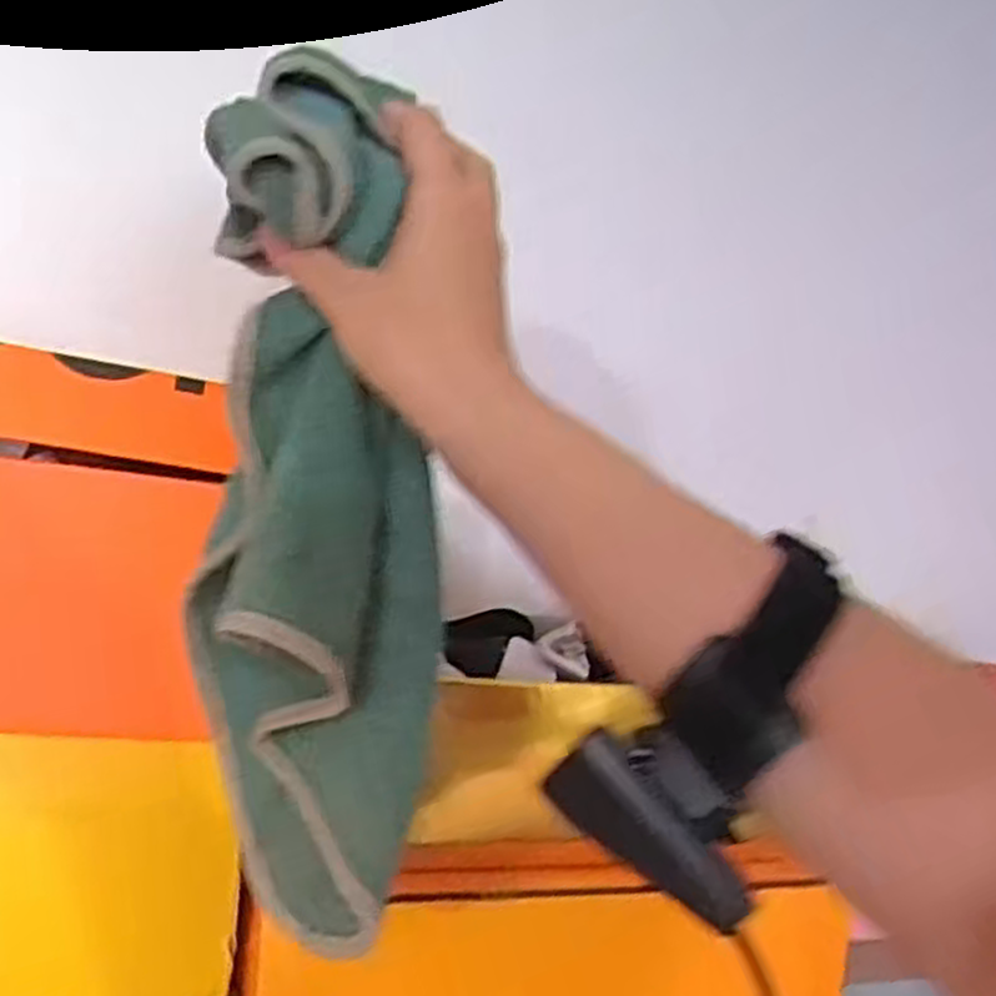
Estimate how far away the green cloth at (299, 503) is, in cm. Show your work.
Edge pixels: (282, 51), (339, 955)
Real span ≈ 31.9 cm
Span in pixels = √((339 - 282)² + (955 - 51)²) = 906 px
Focal length ≈ 990 px
Depth = focal length × real span / span in pixels = 990 × 31.9 / 906 = 34.9 cm
